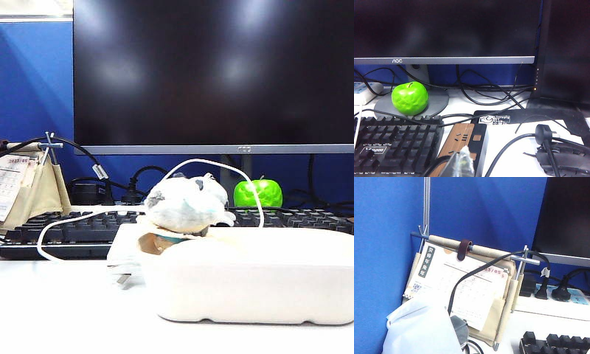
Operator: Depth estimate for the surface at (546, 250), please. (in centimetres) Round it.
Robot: Roughly 41 cm.
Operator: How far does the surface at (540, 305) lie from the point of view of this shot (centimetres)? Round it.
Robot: Roughly 47 cm.
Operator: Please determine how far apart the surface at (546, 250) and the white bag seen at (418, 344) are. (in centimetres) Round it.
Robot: Roughly 27 cm.
